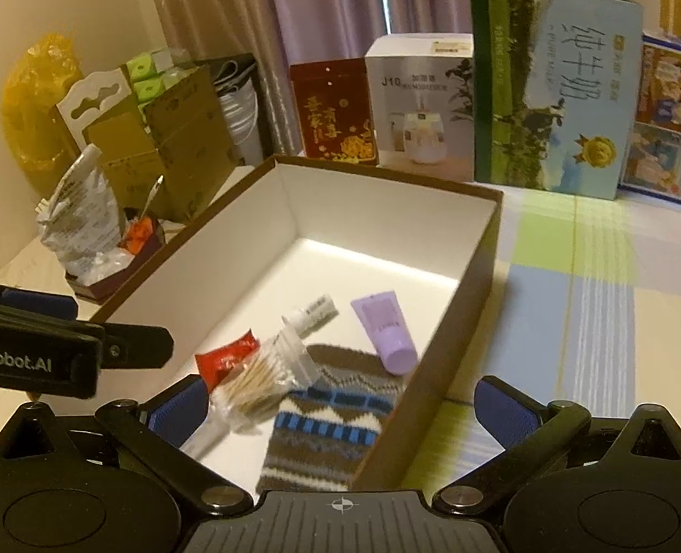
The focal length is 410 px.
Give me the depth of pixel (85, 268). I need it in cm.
~92.5cm
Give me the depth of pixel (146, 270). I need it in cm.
~32.0cm
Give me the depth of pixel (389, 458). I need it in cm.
~21.3cm
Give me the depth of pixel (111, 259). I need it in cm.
~92.2cm
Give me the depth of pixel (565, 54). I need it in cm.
~35.1cm
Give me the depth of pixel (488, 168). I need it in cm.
~50.0cm
